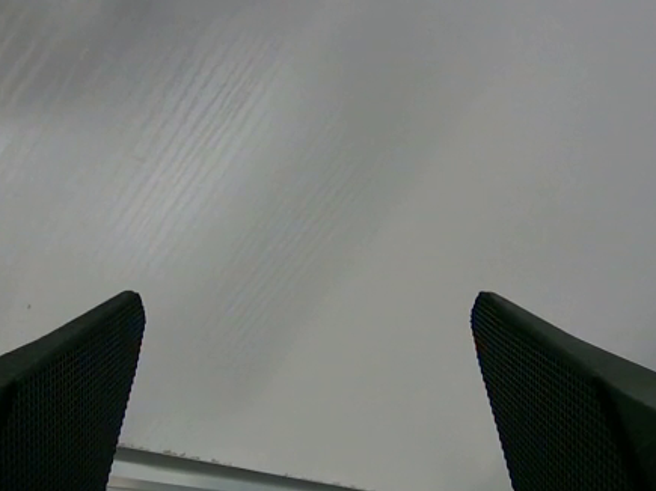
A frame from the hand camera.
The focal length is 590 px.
**Range to the spot at (389,116)? I need it in centimeters. Leave out the unit.**
27.0

**Need to know the nearer one: the spot at (59,202) or the spot at (302,187).**
spot at (59,202)

**How far away from the viewer does the spot at (582,187) sit? I need it in centimeters. Leave out the unit.**
36.9

**Which has the larger distance to the camera, the spot at (216,324) or the spot at (430,333)?**
spot at (430,333)

**Looking at this photo, what's the depth of the spot at (496,131)? I need it in centimeters. Leave out the unit.**
30.8

**Now find how far the spot at (216,324) is from the spot at (59,202). I need it in centimeters. Leave out the unit.**
9.7

**Between the spot at (582,187) and the spot at (302,187), how far is it? I need it in centimeters. Leave out the unit.**
19.9

